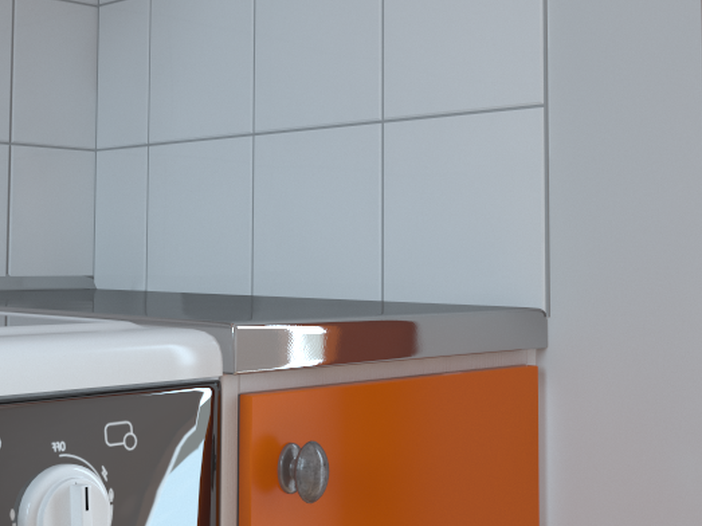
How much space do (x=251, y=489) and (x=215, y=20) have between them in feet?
2.28

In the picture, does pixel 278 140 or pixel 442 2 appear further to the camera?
pixel 278 140

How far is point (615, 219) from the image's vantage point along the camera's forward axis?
1.00 meters

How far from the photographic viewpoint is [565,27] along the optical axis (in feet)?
3.38

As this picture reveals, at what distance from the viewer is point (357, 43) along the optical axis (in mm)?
1188

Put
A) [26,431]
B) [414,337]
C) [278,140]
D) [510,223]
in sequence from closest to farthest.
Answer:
[26,431] < [414,337] < [510,223] < [278,140]

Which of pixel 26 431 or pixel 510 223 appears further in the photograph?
pixel 510 223

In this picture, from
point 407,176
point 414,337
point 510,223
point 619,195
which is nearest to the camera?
point 414,337

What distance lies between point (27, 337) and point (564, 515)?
0.54 metres

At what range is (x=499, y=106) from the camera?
1.07 metres

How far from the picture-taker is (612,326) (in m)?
1.00

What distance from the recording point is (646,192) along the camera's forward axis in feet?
3.22

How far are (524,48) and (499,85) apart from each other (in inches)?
1.6

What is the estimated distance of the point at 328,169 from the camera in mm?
1216

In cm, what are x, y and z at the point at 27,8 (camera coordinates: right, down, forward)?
(-40, -31, 142)

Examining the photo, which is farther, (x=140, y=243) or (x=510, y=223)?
(x=140, y=243)

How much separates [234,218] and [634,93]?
495 millimetres

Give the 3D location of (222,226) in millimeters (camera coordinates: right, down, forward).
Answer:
(-144, -41, 1327)

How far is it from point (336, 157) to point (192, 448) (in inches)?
20.3

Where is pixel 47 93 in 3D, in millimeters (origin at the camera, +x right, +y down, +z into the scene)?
(-375, -209, 1442)

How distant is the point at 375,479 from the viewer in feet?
2.89

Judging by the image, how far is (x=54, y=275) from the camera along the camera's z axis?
4.77 ft

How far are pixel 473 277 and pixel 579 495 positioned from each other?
0.69ft
